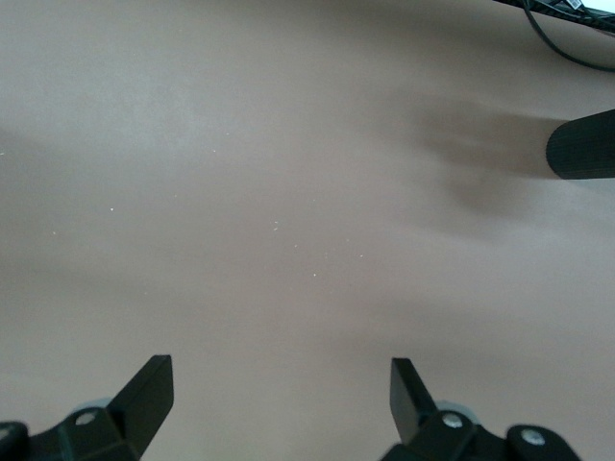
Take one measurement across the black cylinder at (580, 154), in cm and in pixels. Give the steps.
Real span ≈ 8.8 cm
Opposite edges: (580, 118), (580, 178)
Span in the image = 178 - 118 = 60 px
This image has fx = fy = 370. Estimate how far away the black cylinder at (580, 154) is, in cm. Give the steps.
Distance from the camera = focal length · real span / span in the image = 370 · 8.8 / 60 = 54.3 cm
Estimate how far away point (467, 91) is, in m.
0.592
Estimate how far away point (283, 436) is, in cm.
65.2
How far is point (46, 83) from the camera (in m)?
0.572
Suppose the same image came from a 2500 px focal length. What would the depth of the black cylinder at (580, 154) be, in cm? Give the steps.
Distance from the camera = focal length · real span / span in the image = 2500 · 8.8 / 60 = 366.7 cm
